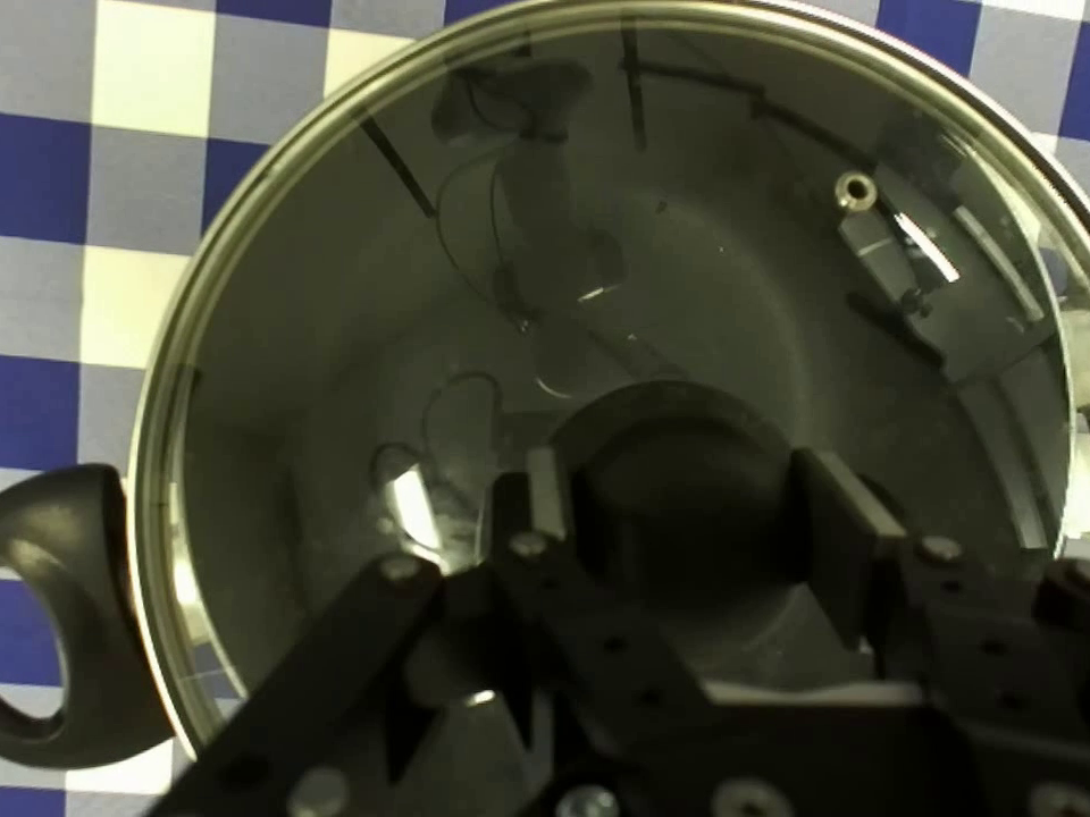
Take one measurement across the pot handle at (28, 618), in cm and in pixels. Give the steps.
Physical span ≈ 7.7 cm
Opposite edges: (3, 491), (59, 767)
Span in the image = √((59 − 3)² + (767 − 491)²) = 282 px
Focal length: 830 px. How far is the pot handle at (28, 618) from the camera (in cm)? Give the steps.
Distance = focal length × physical span / span in the image = 830 × 7.7 / 282 = 22.7 cm
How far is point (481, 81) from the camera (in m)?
0.197
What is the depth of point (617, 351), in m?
0.208
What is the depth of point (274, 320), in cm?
20.3
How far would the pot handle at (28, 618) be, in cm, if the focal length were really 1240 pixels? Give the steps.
Distance = focal length × physical span / span in the image = 1240 × 7.7 / 282 = 33.9 cm
